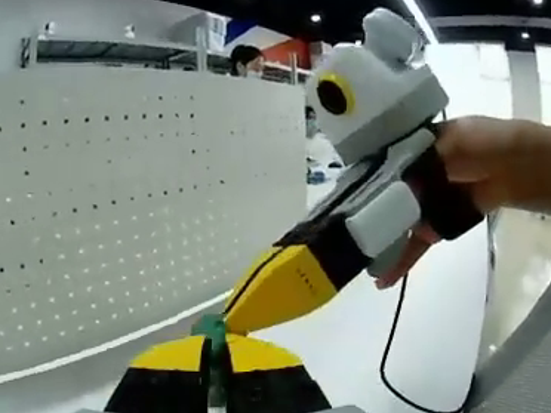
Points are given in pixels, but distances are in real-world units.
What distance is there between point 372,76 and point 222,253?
408mm

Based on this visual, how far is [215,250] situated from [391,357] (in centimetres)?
31.4

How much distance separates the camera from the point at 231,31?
141.33 inches

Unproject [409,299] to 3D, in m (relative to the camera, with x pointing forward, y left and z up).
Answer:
(0.504, -0.243, -0.163)

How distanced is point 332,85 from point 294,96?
1.500ft

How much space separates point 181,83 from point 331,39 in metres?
5.538

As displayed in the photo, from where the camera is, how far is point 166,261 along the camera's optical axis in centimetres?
41.9

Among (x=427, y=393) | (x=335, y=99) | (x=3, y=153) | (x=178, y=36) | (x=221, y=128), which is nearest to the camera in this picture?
(x=335, y=99)

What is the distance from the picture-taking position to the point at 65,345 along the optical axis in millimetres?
307

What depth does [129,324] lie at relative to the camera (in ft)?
1.254

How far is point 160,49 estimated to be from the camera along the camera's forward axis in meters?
2.345

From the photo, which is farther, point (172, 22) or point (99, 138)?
point (172, 22)

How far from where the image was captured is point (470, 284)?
524 millimetres

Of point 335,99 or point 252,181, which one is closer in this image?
point 335,99

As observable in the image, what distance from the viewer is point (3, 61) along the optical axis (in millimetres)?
1607

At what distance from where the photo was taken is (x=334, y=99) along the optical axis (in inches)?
6.78

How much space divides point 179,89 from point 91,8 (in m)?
2.874

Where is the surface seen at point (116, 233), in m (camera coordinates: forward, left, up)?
(0.351, 0.195, -0.035)

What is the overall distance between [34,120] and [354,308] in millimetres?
524

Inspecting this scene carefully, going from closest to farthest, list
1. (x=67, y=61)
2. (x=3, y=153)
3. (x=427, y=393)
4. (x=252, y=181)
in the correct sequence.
(x=3, y=153) → (x=427, y=393) → (x=252, y=181) → (x=67, y=61)

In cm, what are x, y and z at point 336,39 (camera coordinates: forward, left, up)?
(507.1, -125.0, 298.1)

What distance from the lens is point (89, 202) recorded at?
317 mm

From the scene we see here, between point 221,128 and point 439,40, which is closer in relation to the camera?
point 221,128
